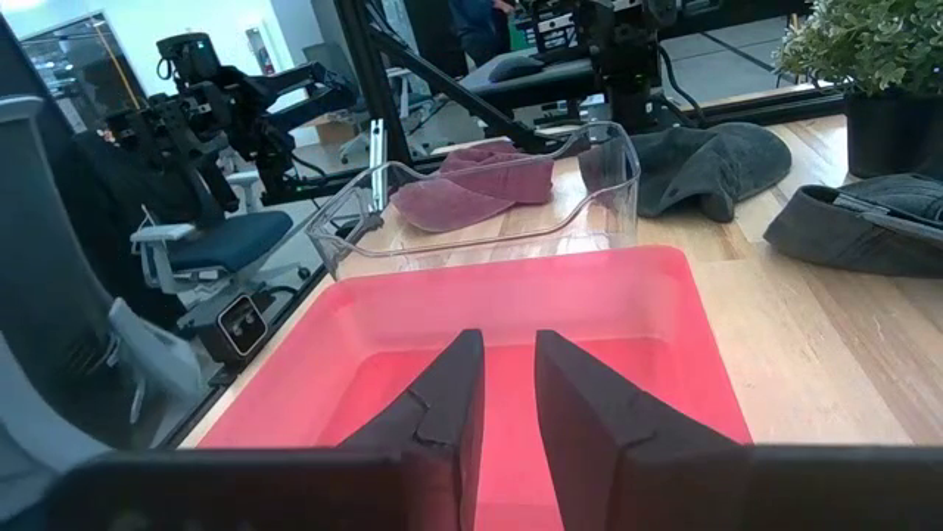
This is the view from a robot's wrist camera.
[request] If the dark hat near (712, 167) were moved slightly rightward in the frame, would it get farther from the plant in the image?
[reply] no
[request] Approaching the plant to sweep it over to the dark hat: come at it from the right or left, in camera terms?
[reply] right
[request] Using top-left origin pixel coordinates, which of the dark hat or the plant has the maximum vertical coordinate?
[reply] the dark hat
